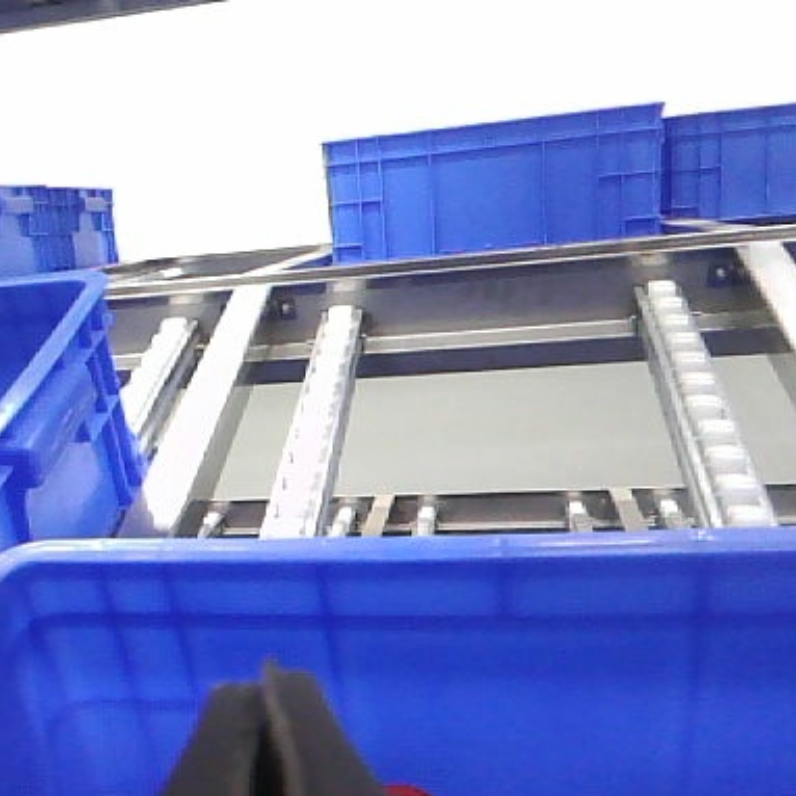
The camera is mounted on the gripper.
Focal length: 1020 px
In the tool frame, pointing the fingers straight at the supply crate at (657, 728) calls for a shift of 16.1 cm to the right and 16.5 cm down.
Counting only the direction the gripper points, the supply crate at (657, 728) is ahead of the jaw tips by 24.4 cm.
